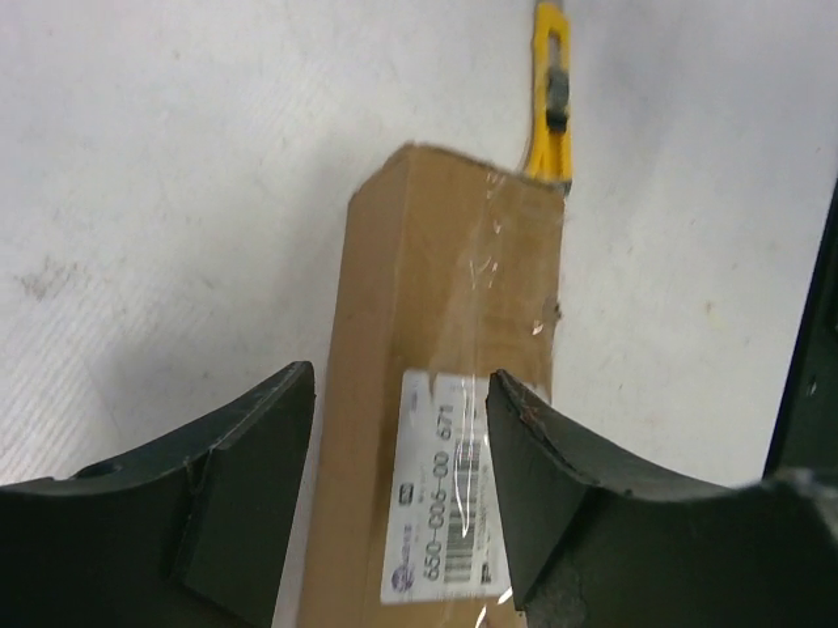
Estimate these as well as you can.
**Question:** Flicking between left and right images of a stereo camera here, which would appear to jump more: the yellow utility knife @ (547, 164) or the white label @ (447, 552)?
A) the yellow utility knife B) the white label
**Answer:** B)

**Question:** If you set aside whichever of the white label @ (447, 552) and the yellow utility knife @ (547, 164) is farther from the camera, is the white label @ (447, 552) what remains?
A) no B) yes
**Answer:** B)

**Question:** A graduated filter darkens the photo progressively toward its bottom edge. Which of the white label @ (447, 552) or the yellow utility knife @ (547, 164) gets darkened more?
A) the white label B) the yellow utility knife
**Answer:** A)

